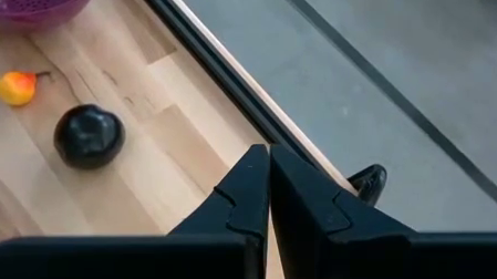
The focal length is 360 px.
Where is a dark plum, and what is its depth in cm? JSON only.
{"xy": [89, 136], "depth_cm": 30.0}
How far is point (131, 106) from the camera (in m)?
0.367
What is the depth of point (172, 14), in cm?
42.6
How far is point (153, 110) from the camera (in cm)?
37.2
